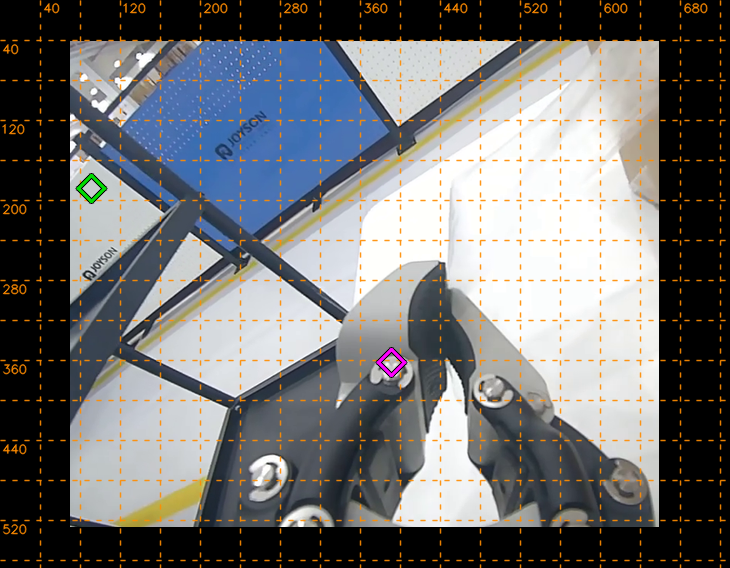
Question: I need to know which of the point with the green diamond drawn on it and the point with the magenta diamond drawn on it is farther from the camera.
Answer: The point with the green diamond drawn on it

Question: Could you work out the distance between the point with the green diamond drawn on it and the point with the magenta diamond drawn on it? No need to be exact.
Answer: 2.94 m

